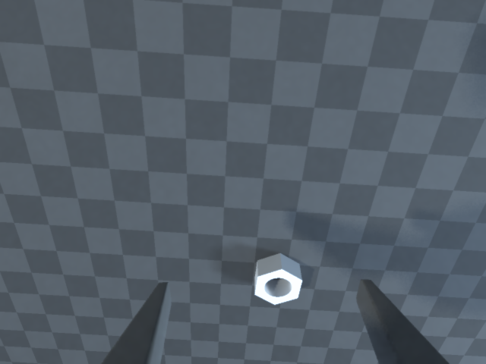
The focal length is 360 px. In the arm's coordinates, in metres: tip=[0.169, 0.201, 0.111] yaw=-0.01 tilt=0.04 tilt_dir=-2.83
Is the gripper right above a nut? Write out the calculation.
Nut: at (277, 287)
Spot straight below the gripper: (260, 183)
Error right in the image ≈ 0.013 m
Error up in the image ≈ -0.071 m
Image right, in the arm's axes = (cos(yaw), sin(yaw)) = (cos(-0.01), sin(-0.01)) = (1.000, -0.010)
Image up, in the arm's axes = (-sin(yaw), cos(yaw)) = (0.010, 1.000)
Move = error right · image right + error up · image up = 0.013 · (1.000, -0.010) + (-0.071) · (0.010, 1.000) = (0.012, -0.071) m
Target = tip + move = (0.169, 0.201) + (0.012, -0.071) = (0.181, 0.130) m
Length of the move = √(0.012² + (-0.071)²) = 0.072 m
Lined up (within 0.02 m)? 0.072 ≥ 0.02, so no
